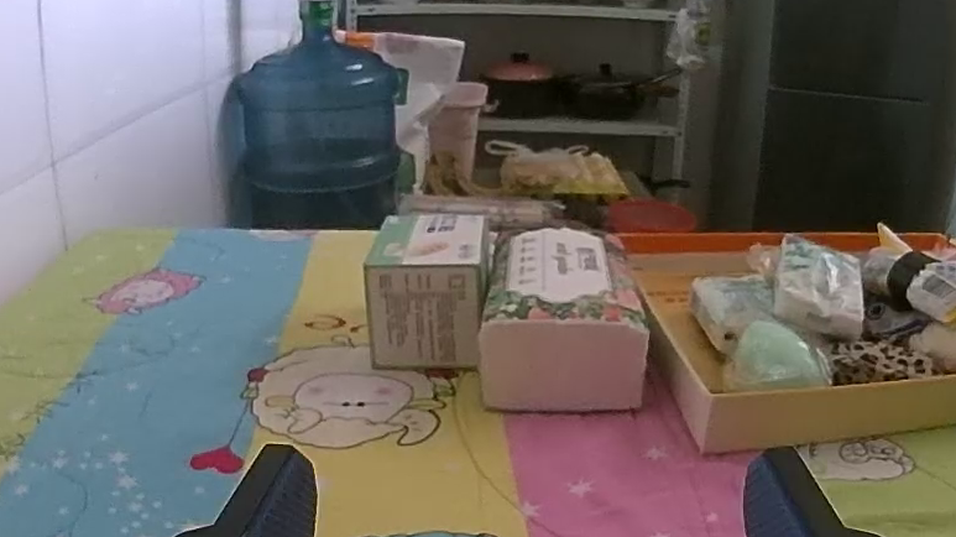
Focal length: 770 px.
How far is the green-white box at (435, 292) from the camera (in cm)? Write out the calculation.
Real span ≈ 6.8 cm
Edge pixels: (365, 292), (486, 292)
Span in pixels = 486 - 365 = 121 px
Depth = focal length × real span / span in pixels = 770 × 6.8 / 121 = 43.3 cm
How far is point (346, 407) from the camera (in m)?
0.40
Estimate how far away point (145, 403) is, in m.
0.38
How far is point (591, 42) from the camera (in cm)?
242.6
